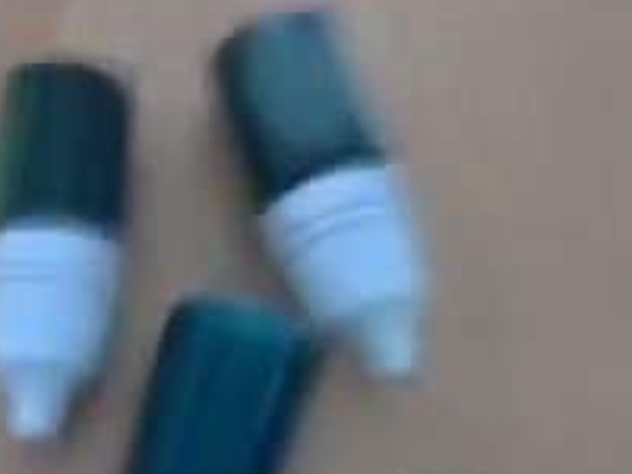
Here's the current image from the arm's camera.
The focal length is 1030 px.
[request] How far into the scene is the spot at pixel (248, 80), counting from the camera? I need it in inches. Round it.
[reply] 5 inches.
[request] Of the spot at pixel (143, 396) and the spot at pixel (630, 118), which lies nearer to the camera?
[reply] The spot at pixel (143, 396).
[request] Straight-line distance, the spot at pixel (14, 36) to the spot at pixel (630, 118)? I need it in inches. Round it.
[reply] 4 inches.
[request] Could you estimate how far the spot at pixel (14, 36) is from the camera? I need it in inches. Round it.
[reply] 6 inches.
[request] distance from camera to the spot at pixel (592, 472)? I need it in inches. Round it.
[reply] 6 inches.
